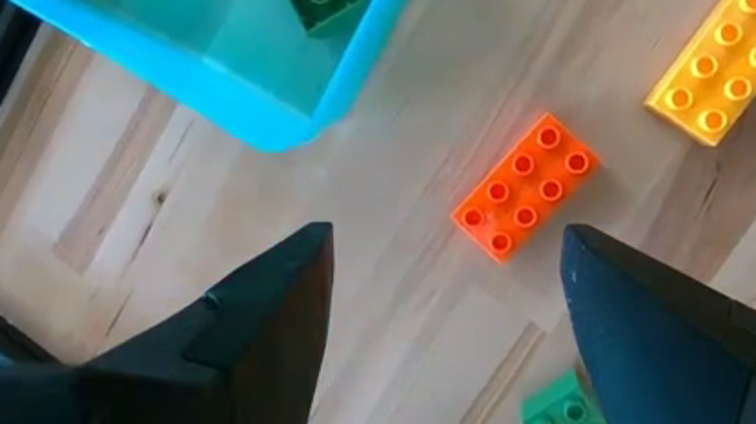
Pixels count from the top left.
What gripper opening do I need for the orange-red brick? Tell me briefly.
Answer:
Just about 1.3 in.
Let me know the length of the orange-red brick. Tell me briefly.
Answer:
I'd guess 2.5 in.
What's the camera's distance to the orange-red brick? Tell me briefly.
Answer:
Its depth is about 10.3 in.
